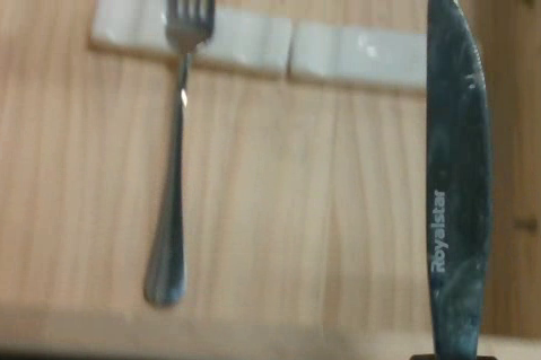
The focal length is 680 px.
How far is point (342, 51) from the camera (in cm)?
40.7
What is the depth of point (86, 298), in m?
0.370
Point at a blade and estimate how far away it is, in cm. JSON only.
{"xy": [455, 213], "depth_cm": 17.4}
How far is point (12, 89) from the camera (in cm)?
39.9
